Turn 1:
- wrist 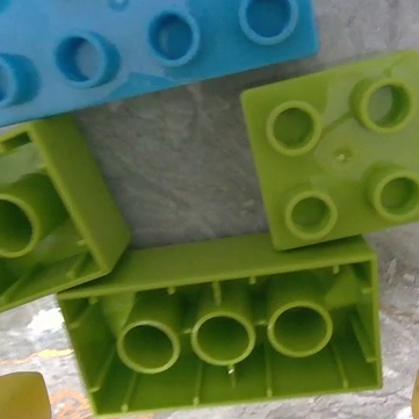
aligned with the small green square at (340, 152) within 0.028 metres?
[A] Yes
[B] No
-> [B] No
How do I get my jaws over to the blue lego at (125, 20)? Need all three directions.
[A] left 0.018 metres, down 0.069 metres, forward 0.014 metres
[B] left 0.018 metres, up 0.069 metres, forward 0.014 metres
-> [B] left 0.018 metres, up 0.069 metres, forward 0.014 metres
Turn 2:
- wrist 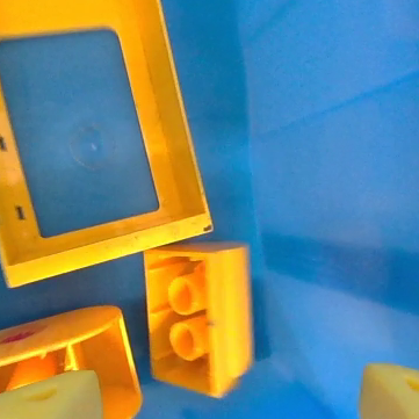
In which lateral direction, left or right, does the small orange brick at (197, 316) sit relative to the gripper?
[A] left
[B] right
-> [A] left
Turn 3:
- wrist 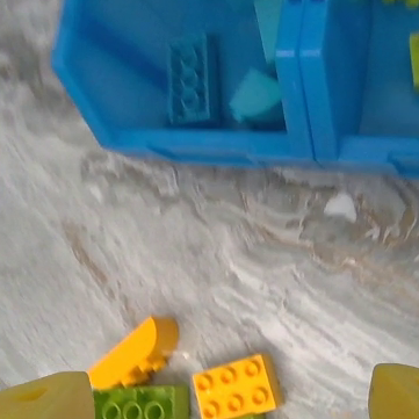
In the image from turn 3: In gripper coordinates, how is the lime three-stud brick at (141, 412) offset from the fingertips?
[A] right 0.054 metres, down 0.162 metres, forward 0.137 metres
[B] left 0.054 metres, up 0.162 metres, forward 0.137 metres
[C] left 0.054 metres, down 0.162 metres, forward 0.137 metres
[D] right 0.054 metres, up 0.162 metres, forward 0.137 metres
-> [C] left 0.054 metres, down 0.162 metres, forward 0.137 metres
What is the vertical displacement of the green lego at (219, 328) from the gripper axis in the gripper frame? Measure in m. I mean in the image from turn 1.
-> Up 0.007 metres
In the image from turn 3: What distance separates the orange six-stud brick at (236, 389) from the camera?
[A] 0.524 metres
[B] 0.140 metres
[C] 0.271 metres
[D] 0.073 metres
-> [C] 0.271 metres
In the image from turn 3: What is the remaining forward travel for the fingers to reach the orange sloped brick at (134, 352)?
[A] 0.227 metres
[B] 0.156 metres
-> [B] 0.156 metres
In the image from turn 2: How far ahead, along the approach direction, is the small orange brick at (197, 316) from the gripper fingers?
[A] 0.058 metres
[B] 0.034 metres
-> [A] 0.058 metres
